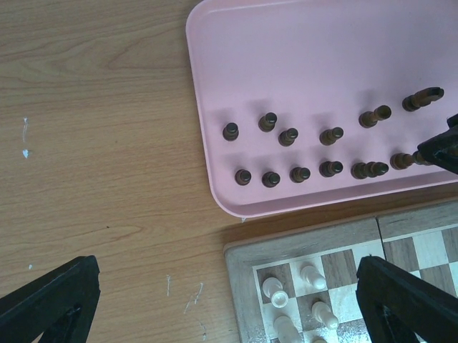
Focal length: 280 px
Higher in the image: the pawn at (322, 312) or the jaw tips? The jaw tips
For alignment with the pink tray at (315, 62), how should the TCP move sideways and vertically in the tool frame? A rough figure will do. Right by 0.09 m / up by 0.05 m
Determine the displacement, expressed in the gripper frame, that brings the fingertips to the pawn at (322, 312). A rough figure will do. Right by 0.08 m / down by 0.13 m / forward by 0.09 m
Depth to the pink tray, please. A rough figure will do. 0.29 m
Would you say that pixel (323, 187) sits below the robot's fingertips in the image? No
